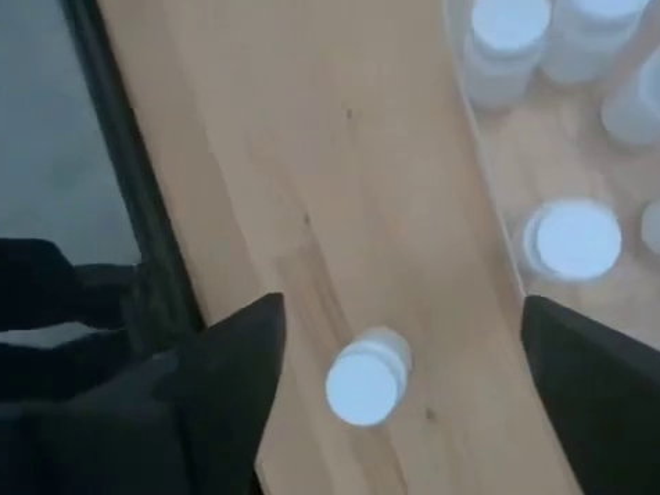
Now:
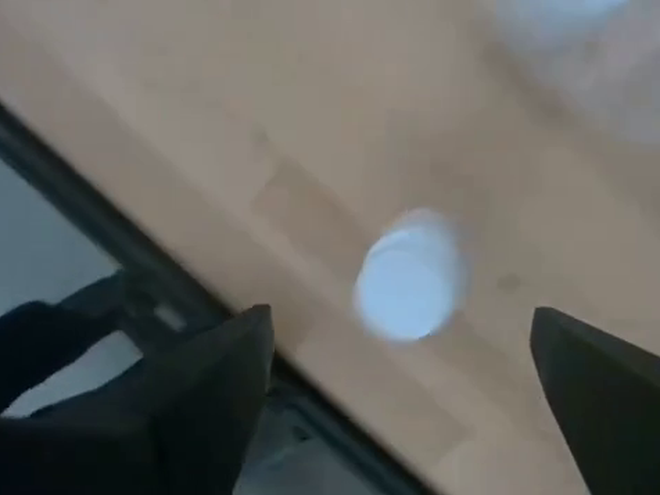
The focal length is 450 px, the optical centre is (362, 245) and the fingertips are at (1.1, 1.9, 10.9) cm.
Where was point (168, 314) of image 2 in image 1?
[158, 309]
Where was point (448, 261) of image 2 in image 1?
[404, 382]
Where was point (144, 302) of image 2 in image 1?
[145, 291]
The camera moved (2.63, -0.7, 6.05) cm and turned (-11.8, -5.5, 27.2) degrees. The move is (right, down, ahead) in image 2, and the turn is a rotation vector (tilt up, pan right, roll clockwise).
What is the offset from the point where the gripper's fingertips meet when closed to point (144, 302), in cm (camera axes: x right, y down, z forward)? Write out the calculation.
Same point in image 1: (145, 291)
Lens distortion: small
Without the rotation = (145, 291) rotated by (11.8, 5.5, -27.2) degrees = (219, 281)
Shift in x = 219 − 144 = 75 px
Pixels from centre = 219 − 362 = -143 px
Depth = (focal length × move right − pixels from centre × move ahead) / shift = (450 × 2.63 − (-143) × 6.05) / 75 = (1183.5 − (-865.15)) / 75 = 2048.65 / 75 = 27.3 cm
Right of the camera = (x − centre x) × depth / focal length = (144 − 362) × 27.3 / 450 = -13.2 cm
Down from the camera = (y − centre y) × depth / focal length = (302 − 245) × 27.3 / 450 = 3.5 cm
From the fingertips = (right, down, depth) − fingertips = (-13.2, 3.5, 27.3) − (1.1, 1.9, 10.9) = (-14.3, 1.6, 16.4) cm
Between the fingers? no
